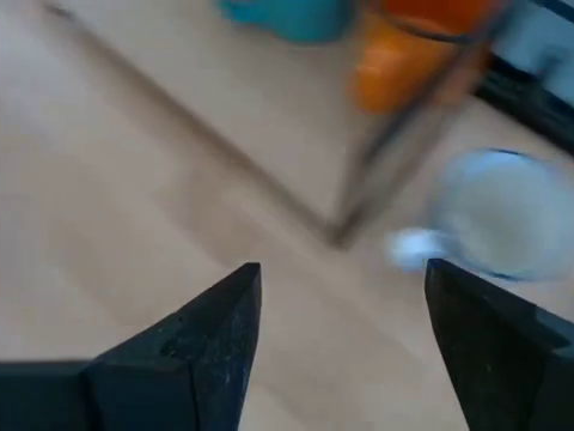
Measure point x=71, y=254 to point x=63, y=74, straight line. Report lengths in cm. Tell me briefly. distance from point x=71, y=254 to point x=63, y=74 is roughly 19.8 centimetres
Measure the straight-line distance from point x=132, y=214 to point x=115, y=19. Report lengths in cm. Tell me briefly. The real-world distance between point x=132, y=214 and point x=115, y=19 is approximately 18.9 centimetres.
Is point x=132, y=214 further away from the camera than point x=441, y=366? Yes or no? yes
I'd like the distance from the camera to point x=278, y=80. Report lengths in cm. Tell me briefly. Relative to the camera, point x=278, y=80 sits at a depth of 34.6 centimetres.
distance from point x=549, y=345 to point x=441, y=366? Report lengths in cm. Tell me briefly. The distance separating point x=549, y=345 and point x=441, y=366 is roughly 27.7 centimetres.
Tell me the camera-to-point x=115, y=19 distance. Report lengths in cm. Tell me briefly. The camera sees point x=115, y=19 at a depth of 37.9 centimetres.
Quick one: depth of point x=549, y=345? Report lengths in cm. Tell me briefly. From the viewpoint of this photo, point x=549, y=345 is 6.0 centimetres away.
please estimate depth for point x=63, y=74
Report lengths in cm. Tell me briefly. Measured from the camera, point x=63, y=74 is 41.8 centimetres away.
